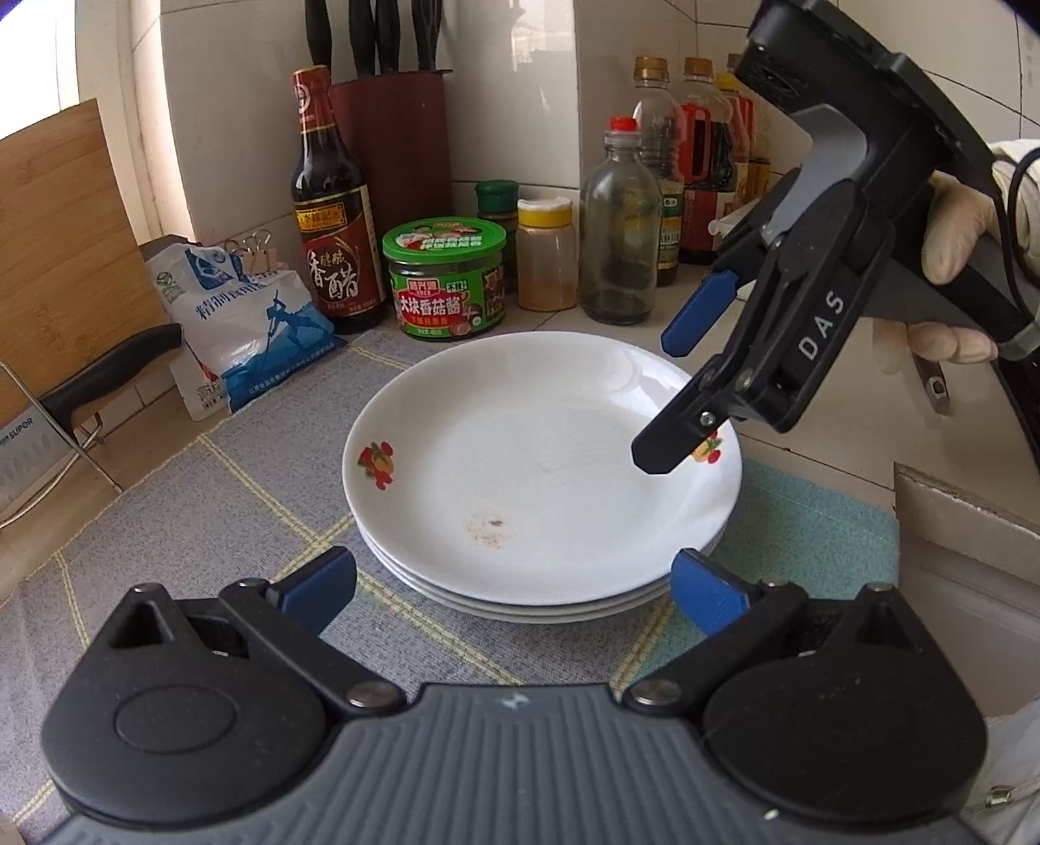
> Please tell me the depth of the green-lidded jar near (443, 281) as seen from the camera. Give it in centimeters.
approx. 35.6cm
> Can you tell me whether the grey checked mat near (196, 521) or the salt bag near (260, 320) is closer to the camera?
the grey checked mat
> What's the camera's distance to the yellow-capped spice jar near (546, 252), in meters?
approx. 0.396m
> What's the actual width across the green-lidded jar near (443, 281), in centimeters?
approx. 9.2cm
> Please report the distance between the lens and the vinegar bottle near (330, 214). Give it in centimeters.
approx. 34.6cm
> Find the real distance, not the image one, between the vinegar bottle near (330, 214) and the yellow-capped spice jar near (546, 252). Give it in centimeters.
approx. 18.6cm
